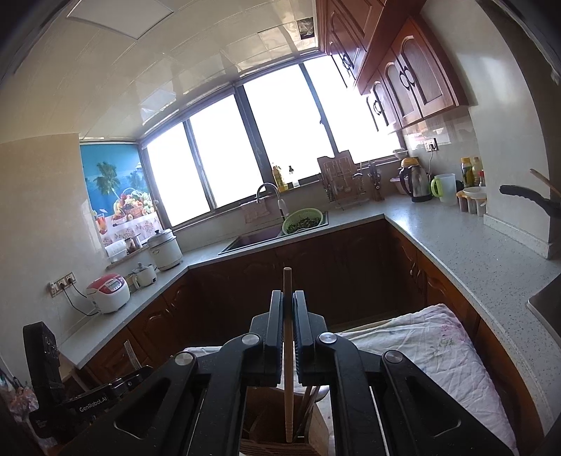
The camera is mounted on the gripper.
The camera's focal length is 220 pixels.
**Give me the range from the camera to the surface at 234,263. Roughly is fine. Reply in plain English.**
The camera sees the surface at 234,263 at a depth of 144 cm.

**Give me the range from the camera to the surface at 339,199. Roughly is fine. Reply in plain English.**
The camera sees the surface at 339,199 at a depth of 156 cm.

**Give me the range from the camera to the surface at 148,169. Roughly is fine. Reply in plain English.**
The camera sees the surface at 148,169 at a depth of 208 cm.

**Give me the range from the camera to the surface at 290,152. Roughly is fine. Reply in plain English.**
The camera sees the surface at 290,152 at a depth of 187 cm.

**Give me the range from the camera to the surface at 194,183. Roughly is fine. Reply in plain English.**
The camera sees the surface at 194,183 at a depth of 211 cm.

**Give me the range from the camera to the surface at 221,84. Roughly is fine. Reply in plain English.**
The camera sees the surface at 221,84 at a depth of 169 cm.

